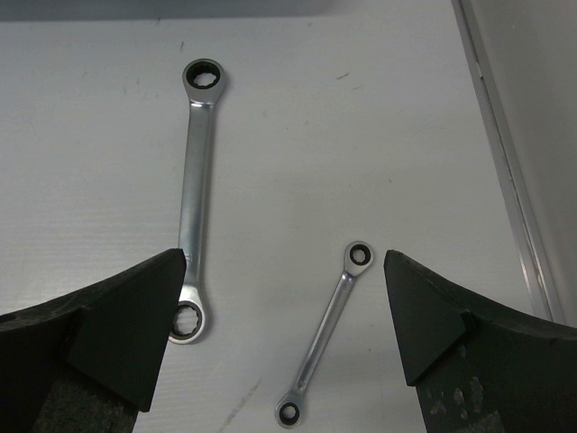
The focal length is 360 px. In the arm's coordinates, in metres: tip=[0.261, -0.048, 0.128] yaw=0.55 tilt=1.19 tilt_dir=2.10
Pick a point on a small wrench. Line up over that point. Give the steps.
Small wrench: pixel (325, 338)
Going straight down, the gripper lands at: (281, 290)
Offset right in the picture ≈ 0.031 m
Offset up in the picture ≈ -0.033 m
Picture right, in the arm's axes = (cos(yaw), sin(yaw)) = (cos(0.55), sin(0.55)) = (0.853, 0.523)
Picture up, in the arm's axes = (-sin(yaw), cos(yaw)) = (-0.523, 0.853)
Move = offset right × picture right + offset up × picture up = 0.031 × (0.853, 0.523) + (-0.033) × (-0.523, 0.853) = (0.044, -0.012) m
New position = tip + move = (0.261, -0.048) + (0.044, -0.012) = (0.305, -0.060) m
Length of the move = √(0.044² + (-0.012)²) = 0.046 m
Lined up before moving (within 0.02 m)? 0.046 ≥ 0.02, so no
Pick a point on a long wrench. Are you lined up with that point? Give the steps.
Long wrench: pixel (196, 171)
Going straight down, the gripper lands at: (281, 290)
Offset right in the picture ≈ -0.070 m
Offset up in the picture ≈ 0.091 m
Picture right, in the arm's axes = (cos(yaw), sin(yaw)) = (cos(0.55), sin(0.55)) = (0.853, 0.523)
Picture up, in the arm's axes = (-sin(yaw), cos(yaw)) = (-0.523, 0.853)
Move = offset right × picture right + offset up × picture up = -0.070 × (0.853, 0.523) + 0.091 × (-0.523, 0.853) = (-0.107, 0.041) m
New position = tip + move = (0.261, -0.048) + (-0.107, 0.041) = (0.154, -0.007) m
Length of the move = √((-0.107)² + 0.041²) = 0.115 m
Lined up (within 0.02 m)? 0.115 ≥ 0.02, so no
